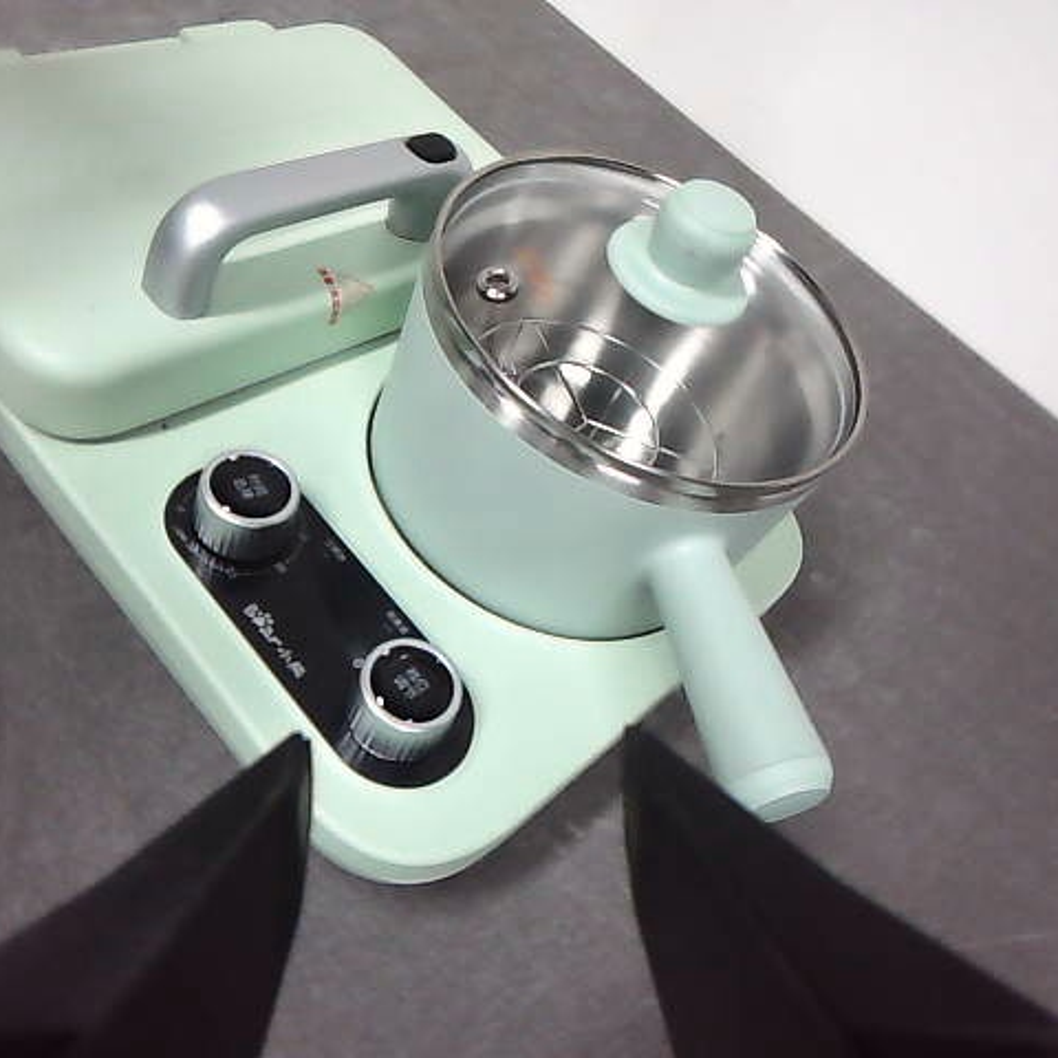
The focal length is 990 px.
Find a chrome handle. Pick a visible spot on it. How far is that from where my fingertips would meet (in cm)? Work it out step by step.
Where the fingertips would meet: pixel (472, 764), depth ≈ 12.3 cm
Chrome handle: pixel (415, 170), depth ≈ 36.9 cm
Ahead = object depth - fingertip depth = 36.9 - 12.3 = 24.6 cm
Right of the fingertips ≈ -1.9 cm
Down from the fingertips ≈ -16.1 cm
Distance = √(ahead² + right² + down²) = √(24.6² + (-1.9)² + (-16.1)²) = 29.5 cm
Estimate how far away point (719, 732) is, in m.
0.283
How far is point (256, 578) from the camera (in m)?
0.332
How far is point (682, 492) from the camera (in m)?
0.295
